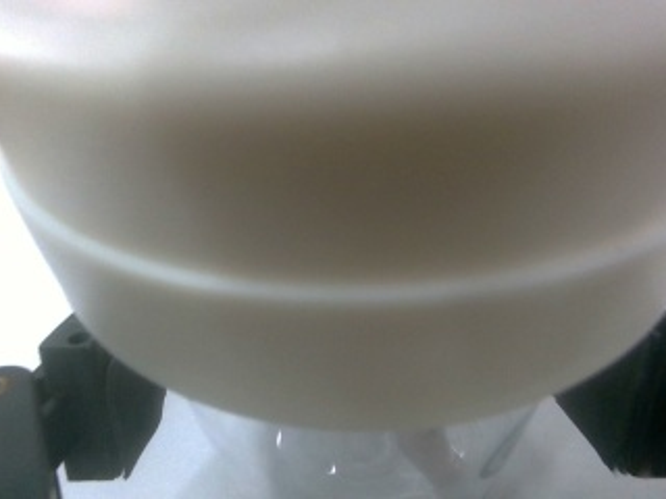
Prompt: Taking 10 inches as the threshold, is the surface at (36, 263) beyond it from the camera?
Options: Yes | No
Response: No

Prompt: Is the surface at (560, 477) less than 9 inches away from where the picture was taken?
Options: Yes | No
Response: Yes

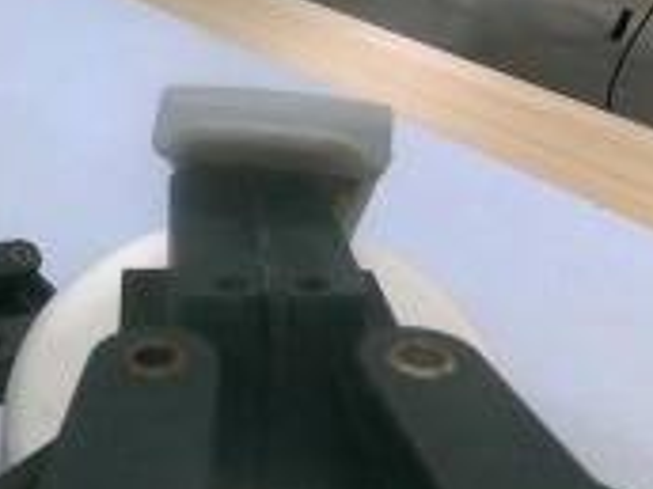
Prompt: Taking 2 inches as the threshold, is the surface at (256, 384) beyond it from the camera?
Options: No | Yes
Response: Yes

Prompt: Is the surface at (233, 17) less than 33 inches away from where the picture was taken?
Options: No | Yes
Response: Yes

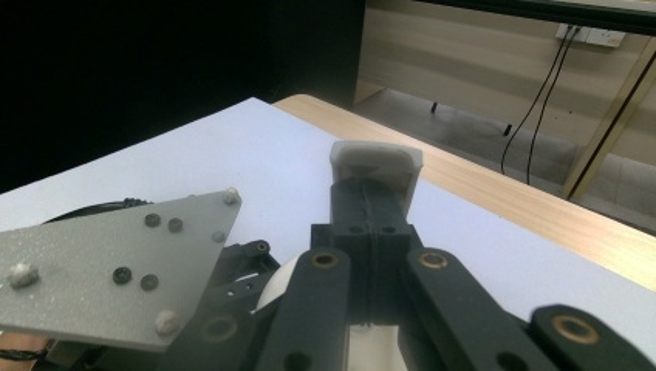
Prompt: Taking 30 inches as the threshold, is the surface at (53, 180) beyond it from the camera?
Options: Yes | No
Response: No

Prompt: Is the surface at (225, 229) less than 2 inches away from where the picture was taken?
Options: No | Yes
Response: No

